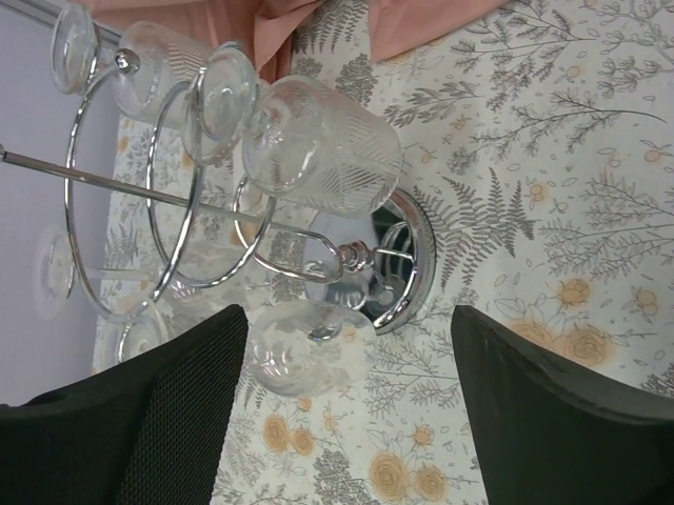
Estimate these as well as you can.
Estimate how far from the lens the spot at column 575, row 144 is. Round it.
It's 0.34m away.
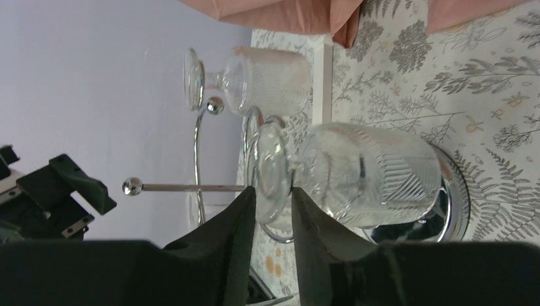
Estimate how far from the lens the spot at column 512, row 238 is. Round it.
It's 0.25m away.
